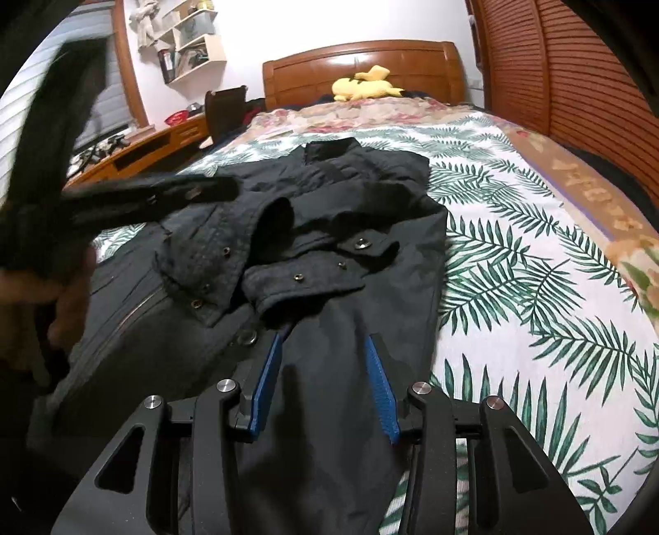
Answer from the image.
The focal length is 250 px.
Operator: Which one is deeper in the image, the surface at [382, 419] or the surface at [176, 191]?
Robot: The surface at [176, 191] is the farther one.
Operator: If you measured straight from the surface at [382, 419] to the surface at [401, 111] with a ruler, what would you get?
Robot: The distance is about 139.4 cm.
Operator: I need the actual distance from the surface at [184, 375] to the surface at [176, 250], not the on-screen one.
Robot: 12.0 cm or so.
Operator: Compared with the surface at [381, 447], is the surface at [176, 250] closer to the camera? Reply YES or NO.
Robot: NO.
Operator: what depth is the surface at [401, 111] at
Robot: It's 107.4 cm away.
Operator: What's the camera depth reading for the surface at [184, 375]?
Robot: I'd say 14.3 cm.
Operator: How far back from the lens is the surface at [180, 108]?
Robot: About 168.5 cm.
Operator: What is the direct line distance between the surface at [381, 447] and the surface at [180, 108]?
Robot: Approximately 262.6 cm.
